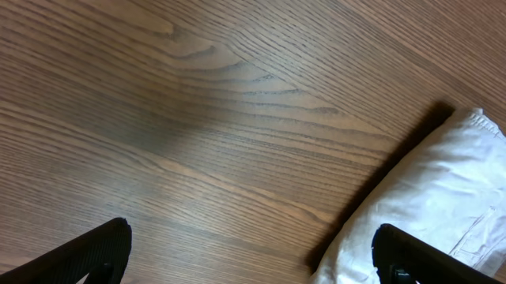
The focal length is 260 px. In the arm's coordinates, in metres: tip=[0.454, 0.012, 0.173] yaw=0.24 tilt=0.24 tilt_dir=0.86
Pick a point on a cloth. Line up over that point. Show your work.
Cloth: at (436, 197)
Going straight down, the gripper lands at: (218, 121)
Error right in the image ~ 0.242 m
Error up in the image ~ -0.086 m
Image right, in the arm's axes = (cos(yaw), sin(yaw)) = (cos(0.24), sin(0.24)) = (0.971, 0.238)
Image up, in the arm's axes = (-sin(yaw), cos(yaw)) = (-0.238, 0.971)
Move = error right * image right + error up * image up = 0.242 * (0.971, 0.238) + (-0.086) * (-0.238, 0.971) = (0.255, -0.026) m
Goal = tip + move = (0.454, 0.012) + (0.255, -0.026) = (0.709, -0.014) m
Distance to move = sqrt(0.255**2 + (-0.026)**2) = 0.256 m
Already lined up (within 0.02 m)? 0.256 >= 0.02, so no
